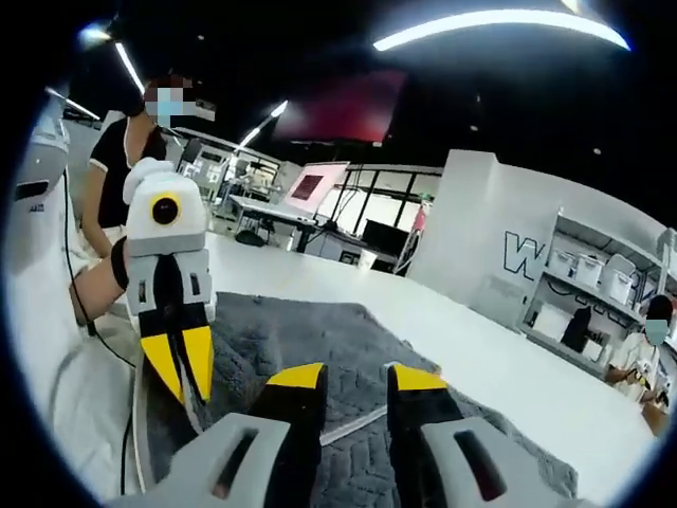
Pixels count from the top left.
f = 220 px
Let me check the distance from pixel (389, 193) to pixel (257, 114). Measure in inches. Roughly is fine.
132 in
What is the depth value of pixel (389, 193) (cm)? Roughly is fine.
440 cm
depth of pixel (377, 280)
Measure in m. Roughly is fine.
0.84 m
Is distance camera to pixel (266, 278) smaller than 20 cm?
Nope
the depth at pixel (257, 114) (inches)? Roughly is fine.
143 in
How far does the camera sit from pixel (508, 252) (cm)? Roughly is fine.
220 cm
